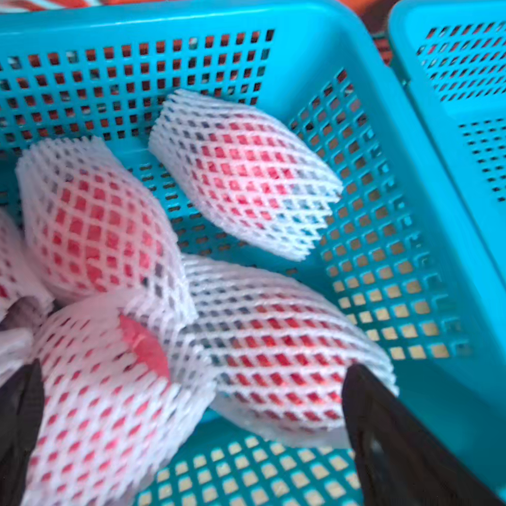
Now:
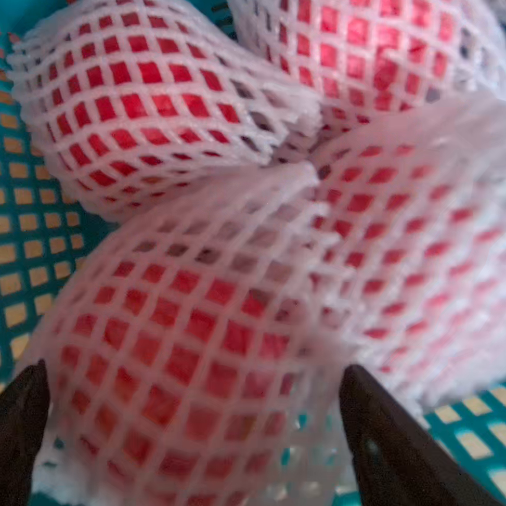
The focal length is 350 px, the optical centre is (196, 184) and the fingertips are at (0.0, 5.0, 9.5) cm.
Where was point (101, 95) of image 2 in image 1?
out of view
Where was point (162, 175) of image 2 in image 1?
out of view
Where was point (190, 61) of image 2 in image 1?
out of view
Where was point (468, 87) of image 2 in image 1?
[149, 282]
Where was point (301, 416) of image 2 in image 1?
out of view
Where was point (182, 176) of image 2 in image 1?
out of view
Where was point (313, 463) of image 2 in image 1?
out of view
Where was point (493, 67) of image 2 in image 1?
[164, 272]
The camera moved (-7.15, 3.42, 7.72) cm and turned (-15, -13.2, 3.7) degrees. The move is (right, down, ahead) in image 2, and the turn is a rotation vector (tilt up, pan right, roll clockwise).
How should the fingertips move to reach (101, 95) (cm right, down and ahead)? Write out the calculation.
Match in image 1: out of view, so can't triangulate
Depth by eye ≈ 13.4 cm
Right of the camera ≈ -3.6 cm
Down from the camera ≈ -3.2 cm
Offset = (right, down, depth) - fingertips = (-3.6, -3.2, 13.4) - (0.0, 5.0, 9.5) = (-3.6, -8.2, 3.9) cm
Between the fingers? no
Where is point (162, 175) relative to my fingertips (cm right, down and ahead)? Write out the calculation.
Match in image 1: out of view, so can't triangulate
Depth by eye ≈ 13.9 cm
Right of the camera = (x - centre x) * depth / focal length = (162 - 196) * 13.9 / 350 = -1.4 cm
Down from the camera = (y - centre y) * depth / focal length = (175 - 184) * 13.9 / 350 = -0.4 cm
Offset = (right, down, depth) - fingertips = (-1.4, -0.4, 13.9) - (0.0, 5.0, 9.5) = (-1.4, -5.4, 4.4) cm
Between the fingers? no
